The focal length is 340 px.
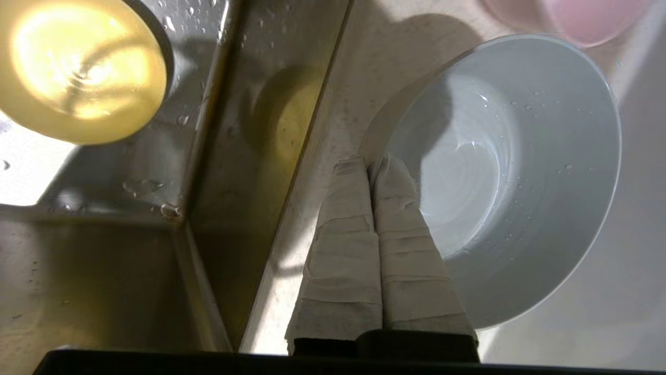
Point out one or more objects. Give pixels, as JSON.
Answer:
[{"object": "pale pink bowl", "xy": [567, 18]}, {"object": "white bowl", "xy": [520, 172]}]

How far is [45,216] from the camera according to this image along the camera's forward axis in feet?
1.053

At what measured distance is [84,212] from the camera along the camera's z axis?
0.335 meters

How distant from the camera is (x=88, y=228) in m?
0.330

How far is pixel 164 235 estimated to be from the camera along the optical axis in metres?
0.361

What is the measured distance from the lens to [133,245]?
1.102 feet

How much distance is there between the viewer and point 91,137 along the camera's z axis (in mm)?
298
